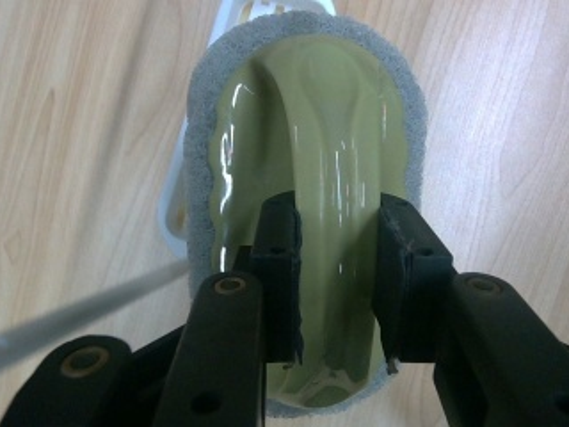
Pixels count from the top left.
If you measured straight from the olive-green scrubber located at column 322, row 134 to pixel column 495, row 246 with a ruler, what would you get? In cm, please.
roughly 17.5 centimeters
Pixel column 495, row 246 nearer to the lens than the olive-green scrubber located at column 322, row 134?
no
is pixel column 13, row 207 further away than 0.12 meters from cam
yes
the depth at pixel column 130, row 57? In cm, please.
23.5 centimeters from the camera.
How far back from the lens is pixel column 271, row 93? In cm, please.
Close to 10.3 centimeters.
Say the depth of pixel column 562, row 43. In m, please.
Its depth is about 0.212 meters.
